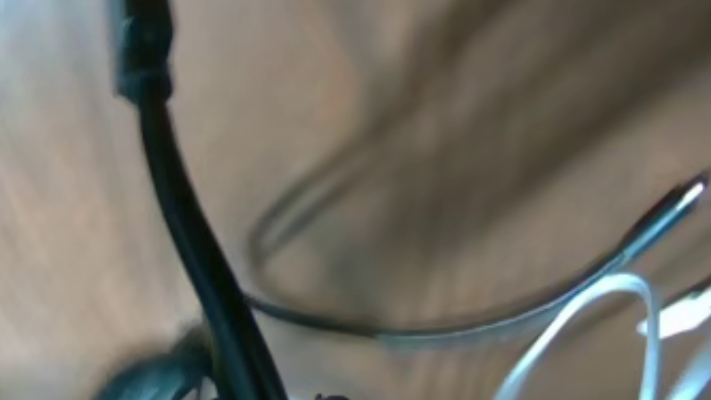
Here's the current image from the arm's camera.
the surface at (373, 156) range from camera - 8.2 in
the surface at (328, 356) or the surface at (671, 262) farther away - the surface at (328, 356)
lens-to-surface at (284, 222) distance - 8.9 in
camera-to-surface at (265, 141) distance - 8.0 in
